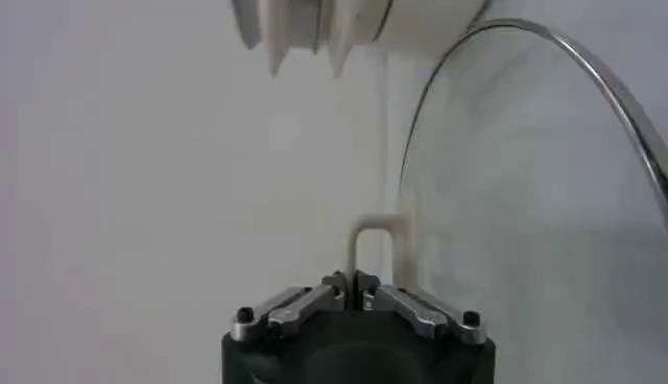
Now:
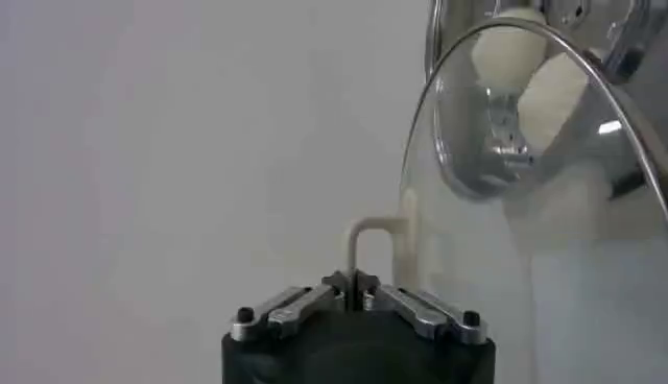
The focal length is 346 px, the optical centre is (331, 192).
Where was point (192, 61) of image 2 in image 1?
out of view
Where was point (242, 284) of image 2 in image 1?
[125, 173]
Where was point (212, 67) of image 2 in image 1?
out of view
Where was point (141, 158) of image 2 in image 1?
[26, 54]
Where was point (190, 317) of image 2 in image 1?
[74, 201]
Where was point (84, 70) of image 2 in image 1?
out of view
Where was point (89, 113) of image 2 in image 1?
out of view
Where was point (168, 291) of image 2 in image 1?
[53, 177]
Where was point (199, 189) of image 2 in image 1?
[85, 86]
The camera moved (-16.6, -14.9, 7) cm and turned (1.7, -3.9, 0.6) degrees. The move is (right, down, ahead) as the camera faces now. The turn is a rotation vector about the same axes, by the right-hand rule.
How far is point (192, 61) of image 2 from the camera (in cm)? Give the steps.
Match in image 1: out of view, so can't triangulate
Depth ≈ 54.1 cm
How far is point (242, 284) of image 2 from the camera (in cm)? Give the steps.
Match in image 1: (125, 173)
Lens distortion: small
With the camera's turn undone = (125, 173) rotated by (-1.7, 3.9, -0.6) degrees = (156, 186)
Disparity in y = 186 - 284 = -98 px
Pixels from centre = 186 - 192 = -6 px
Depth = (focal length × move down - pixels from centre × move ahead) / disparity = (346 × (-14.9) - (-6) × 7) / (-98) = (-5155.4 - (-42)) / (-98) = -5113.4 / (-98) = 52.2 cm
